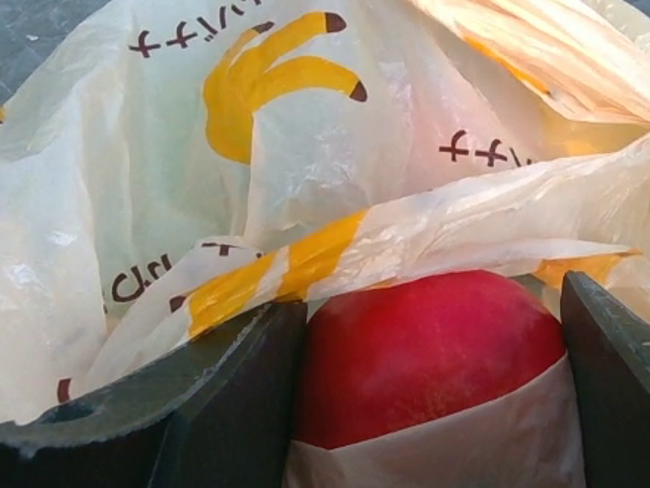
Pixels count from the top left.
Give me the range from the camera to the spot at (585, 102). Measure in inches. Around 7.2 inches
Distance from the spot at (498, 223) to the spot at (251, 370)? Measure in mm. Around 69 millimetres
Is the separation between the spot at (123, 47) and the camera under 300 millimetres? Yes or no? Yes
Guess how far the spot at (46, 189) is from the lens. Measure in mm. Around 175 millimetres
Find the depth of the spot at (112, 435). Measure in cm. Around 6.8 centimetres
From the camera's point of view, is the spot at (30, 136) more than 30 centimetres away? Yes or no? No
